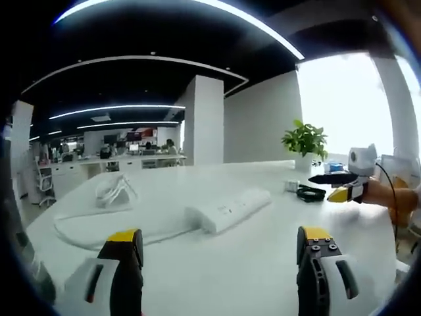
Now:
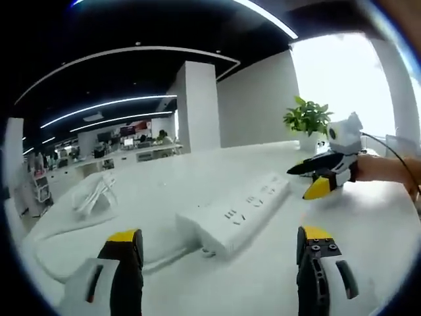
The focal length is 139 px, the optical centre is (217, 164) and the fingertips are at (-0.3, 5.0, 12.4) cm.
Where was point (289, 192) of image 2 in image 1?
[268, 203]
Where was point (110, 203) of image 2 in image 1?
[130, 197]
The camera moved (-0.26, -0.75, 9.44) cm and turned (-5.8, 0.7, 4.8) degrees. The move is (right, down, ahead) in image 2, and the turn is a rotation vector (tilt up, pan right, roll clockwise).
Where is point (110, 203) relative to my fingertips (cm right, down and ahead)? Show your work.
Same point in image 1: (130, 197)
Lens distortion: too large to triangulate
Depth by eye ≈ 22.4 cm
Right of the camera ≈ -22.6 cm
Down from the camera ≈ 8.2 cm
From the fingertips = (right, down, depth) - fingertips = (-22.6, 8.2, 22.4) - (-0.3, 5.0, 12.4) = (-22.3, 3.2, 10.0) cm
Between the fingers? no
